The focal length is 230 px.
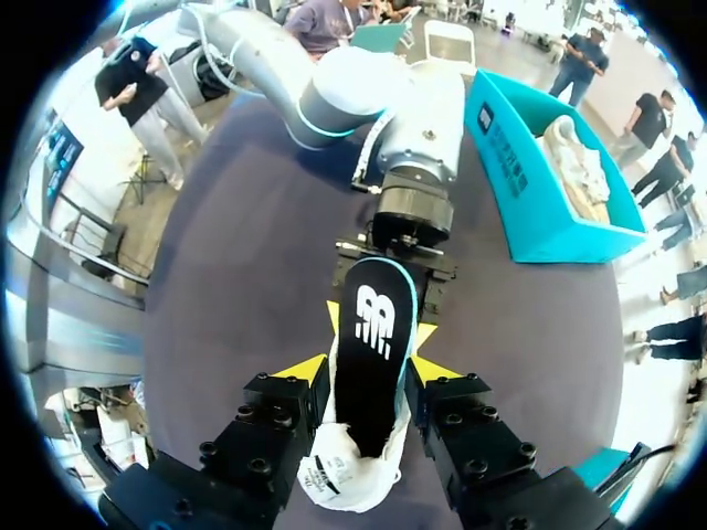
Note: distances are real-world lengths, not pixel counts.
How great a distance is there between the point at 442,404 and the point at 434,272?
0.177 m

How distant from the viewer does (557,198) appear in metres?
0.194

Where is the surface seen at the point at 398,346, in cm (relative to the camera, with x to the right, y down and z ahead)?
(2.2, 5.6, 16.6)

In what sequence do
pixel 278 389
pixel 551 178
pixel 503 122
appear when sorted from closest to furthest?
pixel 278 389 < pixel 551 178 < pixel 503 122

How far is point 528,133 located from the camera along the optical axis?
219mm

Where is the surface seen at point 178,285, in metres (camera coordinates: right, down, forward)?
(-0.328, 0.024, 0.302)

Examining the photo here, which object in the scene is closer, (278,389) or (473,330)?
(278,389)

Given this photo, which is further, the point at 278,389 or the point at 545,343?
the point at 545,343

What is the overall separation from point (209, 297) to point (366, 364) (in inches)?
10.70

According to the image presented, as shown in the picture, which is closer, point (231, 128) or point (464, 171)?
point (464, 171)

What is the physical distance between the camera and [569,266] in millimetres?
302

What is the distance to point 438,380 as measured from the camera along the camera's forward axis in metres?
0.087

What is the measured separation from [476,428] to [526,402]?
0.969 ft

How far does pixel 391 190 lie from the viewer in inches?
7.14

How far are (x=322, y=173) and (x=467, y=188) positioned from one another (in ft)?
0.808

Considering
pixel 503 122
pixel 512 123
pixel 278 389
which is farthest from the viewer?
pixel 503 122

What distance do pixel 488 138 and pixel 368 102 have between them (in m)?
0.249

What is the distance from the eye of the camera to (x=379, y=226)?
204 millimetres

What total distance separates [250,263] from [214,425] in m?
0.261

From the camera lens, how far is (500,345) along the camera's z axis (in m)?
0.269

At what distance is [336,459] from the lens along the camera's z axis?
0.144m

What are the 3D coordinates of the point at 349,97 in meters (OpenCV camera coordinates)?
(-0.021, -0.189, 0.201)

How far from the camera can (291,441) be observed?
0.057 m
